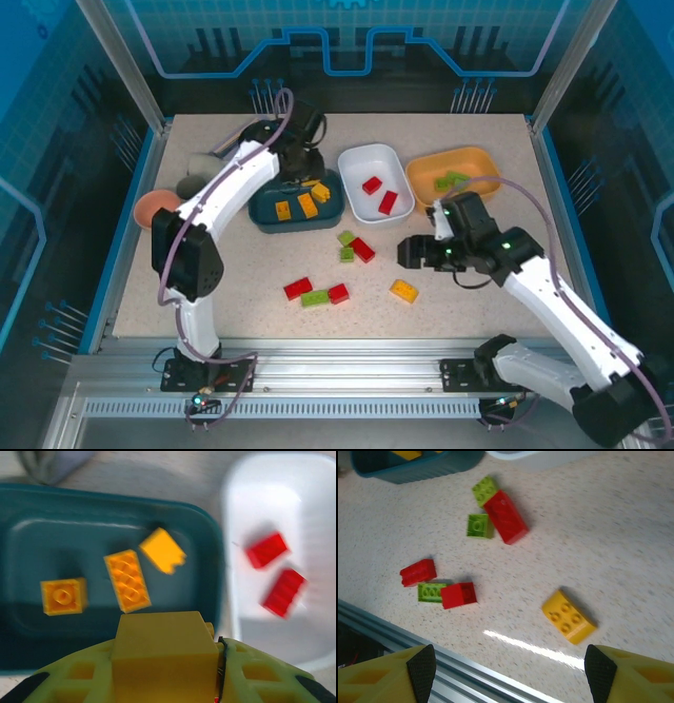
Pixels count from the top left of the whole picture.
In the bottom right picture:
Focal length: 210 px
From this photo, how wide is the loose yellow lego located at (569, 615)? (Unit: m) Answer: 0.032m
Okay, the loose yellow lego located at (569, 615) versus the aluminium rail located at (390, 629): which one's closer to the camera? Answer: the loose yellow lego
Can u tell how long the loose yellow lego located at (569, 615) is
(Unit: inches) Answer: 2.3in
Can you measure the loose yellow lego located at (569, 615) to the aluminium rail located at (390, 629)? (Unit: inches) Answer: 14.0in
